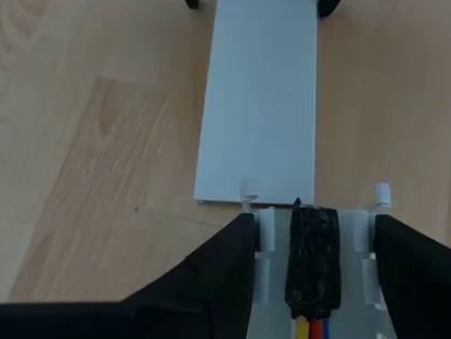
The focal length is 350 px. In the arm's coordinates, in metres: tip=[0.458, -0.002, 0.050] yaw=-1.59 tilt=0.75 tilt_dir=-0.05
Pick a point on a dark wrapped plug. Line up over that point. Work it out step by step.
Dark wrapped plug: at (310, 256)
Going straight down, the gripper lands at: (309, 231)
Offset right in the image ≈ 0.000 m
Offset up in the image ≈ -0.008 m
Image right, in the arm's axes = (cos(yaw), sin(yaw)) = (cos(-1.59), sin(-1.59)) = (-0.019, -1.000)
Image up, in the arm's axes = (-sin(yaw), cos(yaw)) = (1.000, -0.019)
Move = offset right × image right + offset up × image up = 0.000 × (-0.019, -1.000) + (-0.008) × (1.000, -0.019) = (-0.008, 0.000) m
Target = tip + move = (0.458, -0.002) + (-0.008, 0.000) = (0.450, -0.002) m
Distance to move = √((-0.008)² + 0.000²) = 0.008 m
Lined up before the move (within 0.02 m)? 0.008 < 0.02, so yes
